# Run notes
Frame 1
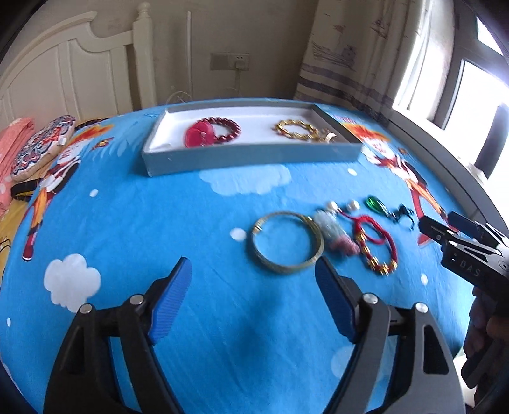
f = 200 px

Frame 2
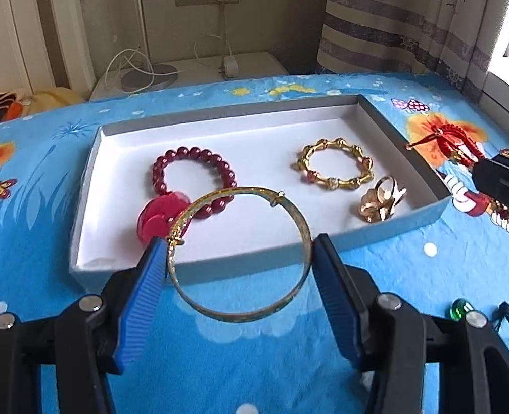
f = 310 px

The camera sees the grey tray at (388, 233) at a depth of 227 mm.
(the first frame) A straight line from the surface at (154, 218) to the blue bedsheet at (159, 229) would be 15 mm long.
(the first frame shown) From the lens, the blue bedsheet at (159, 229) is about 162 mm away.
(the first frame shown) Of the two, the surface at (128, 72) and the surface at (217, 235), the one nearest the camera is the surface at (217, 235).
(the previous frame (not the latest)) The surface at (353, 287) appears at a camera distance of 77 mm.
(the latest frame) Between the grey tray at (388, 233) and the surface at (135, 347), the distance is 205 mm.
